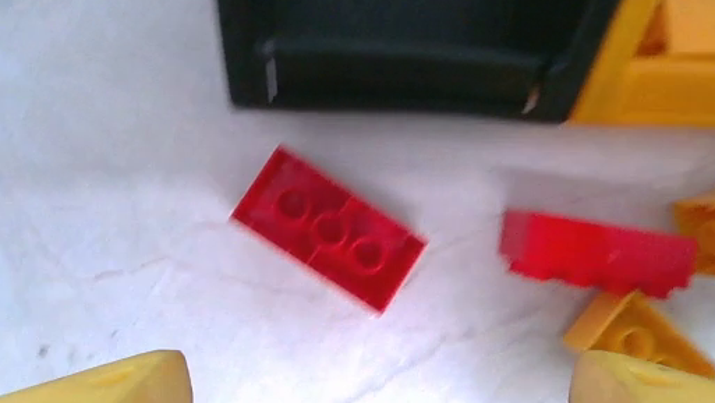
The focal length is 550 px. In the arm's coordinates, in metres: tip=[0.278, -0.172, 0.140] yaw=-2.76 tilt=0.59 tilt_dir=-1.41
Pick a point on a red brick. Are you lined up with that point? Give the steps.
Red brick: at (329, 229)
Spot straight below the gripper: (334, 303)
Offset right in the picture ≈ -0.004 m
Offset up in the picture ≈ 0.028 m
Picture right, in the arm's axes = (cos(yaw), sin(yaw)) = (cos(-2.76), sin(-2.76)) = (-0.928, -0.372)
Picture up, in the arm's axes = (-sin(yaw), cos(yaw)) = (0.372, -0.928)
Move = offset right × picture right + offset up × picture up = -0.004 × (-0.928, -0.372) + 0.028 × (0.372, -0.928) = (0.014, -0.024) m
Target = tip + move = (0.278, -0.172) + (0.014, -0.024) = (0.292, -0.196) m
Length of the move = √(0.014² + (-0.024)²) = 0.028 m
Lined up (within 0.02 m)? 0.028 ≥ 0.02, so no
